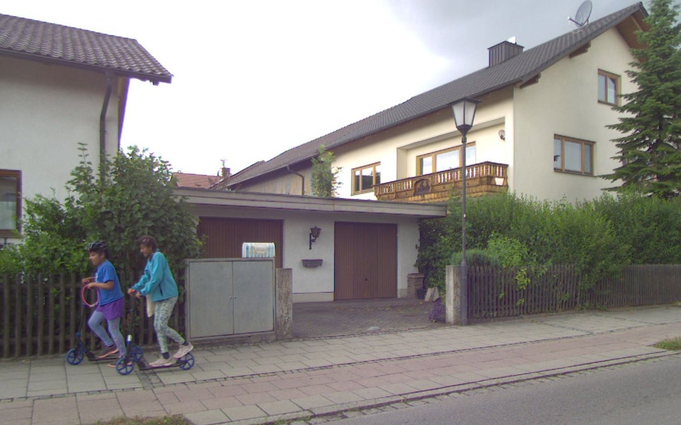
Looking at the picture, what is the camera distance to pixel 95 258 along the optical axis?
5.84 meters

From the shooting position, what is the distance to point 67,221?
22.8 ft

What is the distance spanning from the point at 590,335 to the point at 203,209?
919 cm

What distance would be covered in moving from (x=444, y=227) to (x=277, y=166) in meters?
20.6

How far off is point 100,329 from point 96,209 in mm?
1705

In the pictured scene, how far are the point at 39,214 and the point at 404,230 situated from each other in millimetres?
11313

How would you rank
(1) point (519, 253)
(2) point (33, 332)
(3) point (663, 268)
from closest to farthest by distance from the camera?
(2) point (33, 332) → (1) point (519, 253) → (3) point (663, 268)

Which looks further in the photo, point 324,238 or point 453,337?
point 324,238

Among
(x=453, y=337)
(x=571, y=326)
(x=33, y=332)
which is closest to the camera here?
(x=33, y=332)

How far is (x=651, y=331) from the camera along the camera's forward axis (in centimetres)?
893

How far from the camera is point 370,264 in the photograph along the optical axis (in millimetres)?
15689

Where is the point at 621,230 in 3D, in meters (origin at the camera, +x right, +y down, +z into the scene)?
(8.23, 0.53, 14.89)

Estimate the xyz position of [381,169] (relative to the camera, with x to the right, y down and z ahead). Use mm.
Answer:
(1917, -1886, 23606)

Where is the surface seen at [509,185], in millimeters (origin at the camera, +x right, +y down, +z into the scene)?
(5756, -867, 17321)

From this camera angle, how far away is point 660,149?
17231 mm

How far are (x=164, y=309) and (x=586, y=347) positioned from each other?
6.03 m

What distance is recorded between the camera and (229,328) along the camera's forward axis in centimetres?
732

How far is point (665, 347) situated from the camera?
7.79 meters

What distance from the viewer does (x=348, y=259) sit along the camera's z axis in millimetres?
15291

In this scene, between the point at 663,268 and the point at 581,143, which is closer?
the point at 663,268

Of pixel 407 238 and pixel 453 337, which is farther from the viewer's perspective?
pixel 407 238

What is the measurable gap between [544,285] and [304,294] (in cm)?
638

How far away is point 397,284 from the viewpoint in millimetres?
16043
